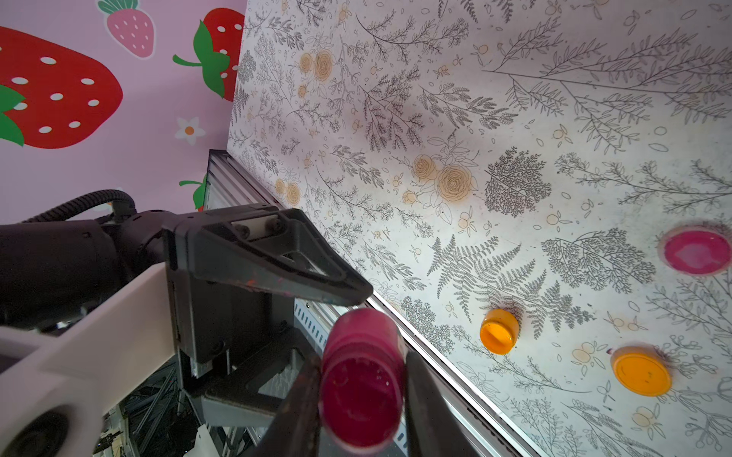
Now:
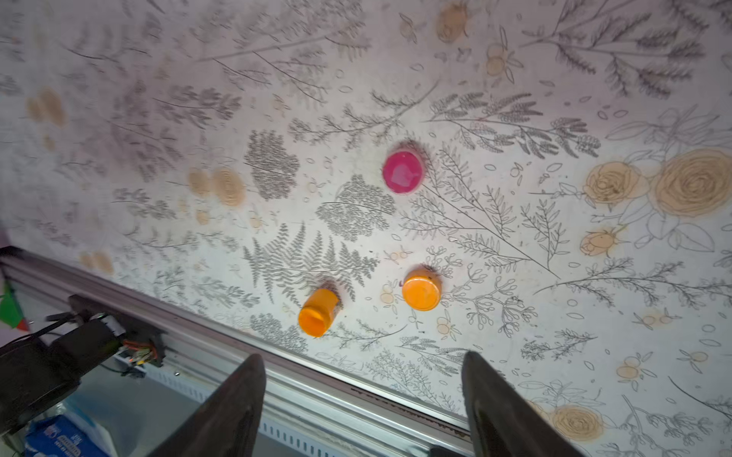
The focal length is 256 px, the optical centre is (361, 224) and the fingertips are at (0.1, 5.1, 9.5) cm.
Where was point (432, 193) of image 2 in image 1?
[718, 286]
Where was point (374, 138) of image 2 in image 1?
[667, 205]
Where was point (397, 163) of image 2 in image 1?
[695, 241]
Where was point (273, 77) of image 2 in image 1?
[569, 109]
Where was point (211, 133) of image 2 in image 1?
[464, 134]
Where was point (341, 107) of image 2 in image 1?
[641, 162]
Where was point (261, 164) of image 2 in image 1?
[503, 178]
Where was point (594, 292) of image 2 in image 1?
out of view
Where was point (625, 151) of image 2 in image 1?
out of view
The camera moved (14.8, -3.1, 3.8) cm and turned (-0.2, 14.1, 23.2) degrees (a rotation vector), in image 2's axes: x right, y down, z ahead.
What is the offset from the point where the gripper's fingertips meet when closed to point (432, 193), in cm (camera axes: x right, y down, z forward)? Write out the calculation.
In image 1: (718, 286)
Lens distortion: small
Corrected for the turn = (718, 286) rotated by (0.2, -14.1, -23.2) degrees = (575, 170)
Disparity in x = 575 - 432 = 143 px
Pixels from centre = 575 - 361 = 214 px
Depth = (focal length × move right - pixels from centre × move ahead) / disparity = (256 × 14.8 - 214 × 3.8) / 143 = (3788.8 - 813.2) / 143 = 2975.6 / 143 = 20.8 cm
Right of the camera ≈ 5.7 cm
Down from the camera ≈ -2.3 cm
From the fingertips = (right, down, depth) - fingertips = (5.7, -2.3, 20.8) - (0.1, 5.1, 9.5) = (5.6, -7.4, 11.3) cm
Is that point where the fingertips would close? no
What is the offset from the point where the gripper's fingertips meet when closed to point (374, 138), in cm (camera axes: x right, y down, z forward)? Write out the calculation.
In image 1: (667, 205)
Lens distortion: small
Corrected for the turn = (667, 205) rotated by (0.2, -14.1, -23.2) degrees = (524, 124)
Disparity in x = 524 - 374 = 150 px
Pixels from centre = 524 - 361 = 163 px
Depth = (focal length × move right - pixels from centre × move ahead) / disparity = (256 × 14.8 - 163 × 3.8) / 150 = (3788.8 - 619.4) / 150 = 3169.4 / 150 = 21.1 cm
Right of the camera ≈ 1.0 cm
Down from the camera ≈ -6.6 cm
From the fingertips = (right, down, depth) - fingertips = (1.0, -6.6, 21.1) - (0.1, 5.1, 9.5) = (0.9, -11.7, 11.6) cm
Is that point where the fingertips would close? no
